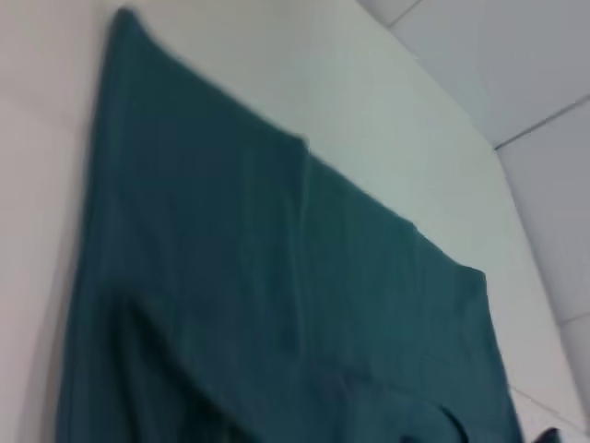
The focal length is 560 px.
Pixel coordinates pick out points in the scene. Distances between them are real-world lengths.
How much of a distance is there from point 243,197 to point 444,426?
258 mm

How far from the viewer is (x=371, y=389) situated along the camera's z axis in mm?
411

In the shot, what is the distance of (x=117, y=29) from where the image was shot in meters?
0.38

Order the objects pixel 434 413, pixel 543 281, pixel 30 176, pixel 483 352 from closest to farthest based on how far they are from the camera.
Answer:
pixel 30 176, pixel 434 413, pixel 483 352, pixel 543 281

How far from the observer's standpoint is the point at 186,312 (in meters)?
0.31

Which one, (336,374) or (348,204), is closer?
(336,374)

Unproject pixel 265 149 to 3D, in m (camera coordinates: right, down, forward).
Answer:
(-0.018, -0.061, 0.448)

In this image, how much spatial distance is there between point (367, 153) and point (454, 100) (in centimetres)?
47.9

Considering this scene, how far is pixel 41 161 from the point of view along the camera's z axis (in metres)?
0.28

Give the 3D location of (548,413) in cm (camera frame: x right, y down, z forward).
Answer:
(31.9, 23.1, 69.9)

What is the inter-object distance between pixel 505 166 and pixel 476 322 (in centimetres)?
56.5

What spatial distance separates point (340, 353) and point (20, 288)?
0.752 ft

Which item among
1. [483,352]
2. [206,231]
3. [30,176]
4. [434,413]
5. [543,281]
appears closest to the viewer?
[30,176]

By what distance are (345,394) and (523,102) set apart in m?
0.83

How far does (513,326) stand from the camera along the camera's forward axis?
0.74m

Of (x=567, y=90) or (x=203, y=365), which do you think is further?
(x=567, y=90)

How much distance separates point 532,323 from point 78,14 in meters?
0.71

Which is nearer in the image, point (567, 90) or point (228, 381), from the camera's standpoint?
point (228, 381)

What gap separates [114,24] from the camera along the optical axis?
380 mm

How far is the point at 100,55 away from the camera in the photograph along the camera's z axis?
35.5 centimetres

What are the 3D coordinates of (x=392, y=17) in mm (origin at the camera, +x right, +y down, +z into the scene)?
(161, -325, 883)

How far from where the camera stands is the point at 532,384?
69.9 cm

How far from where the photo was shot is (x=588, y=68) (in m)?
0.97
